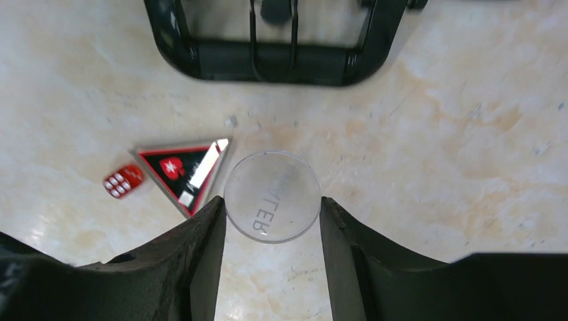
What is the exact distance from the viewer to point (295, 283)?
23.1cm

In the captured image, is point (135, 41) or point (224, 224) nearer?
point (224, 224)

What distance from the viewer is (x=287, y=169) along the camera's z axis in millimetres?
144

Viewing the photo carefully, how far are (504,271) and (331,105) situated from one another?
6.91 inches

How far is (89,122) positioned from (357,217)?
0.20 metres

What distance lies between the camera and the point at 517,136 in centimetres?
20.9

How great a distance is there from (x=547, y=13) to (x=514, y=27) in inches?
0.86

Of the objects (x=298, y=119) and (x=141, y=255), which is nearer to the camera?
(x=141, y=255)

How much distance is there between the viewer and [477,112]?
8.04 inches

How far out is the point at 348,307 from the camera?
0.08 meters

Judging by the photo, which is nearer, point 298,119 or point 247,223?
point 247,223

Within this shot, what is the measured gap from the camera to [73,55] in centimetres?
18.7

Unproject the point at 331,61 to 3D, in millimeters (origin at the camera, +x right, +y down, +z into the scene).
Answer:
(29, -60, 174)

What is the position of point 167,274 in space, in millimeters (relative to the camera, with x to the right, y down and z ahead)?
(-25, 24, 62)

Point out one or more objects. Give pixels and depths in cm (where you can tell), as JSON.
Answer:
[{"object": "black-red triangle", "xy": [184, 170], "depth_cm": 20.2}, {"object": "small red die", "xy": [122, 180], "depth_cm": 19.0}, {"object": "case handle", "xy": [268, 60], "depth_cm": 17.1}, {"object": "clear disc", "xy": [272, 177]}]

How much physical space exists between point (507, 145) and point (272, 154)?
18.3 cm

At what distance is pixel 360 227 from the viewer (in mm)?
101

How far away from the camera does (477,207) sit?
22.1cm
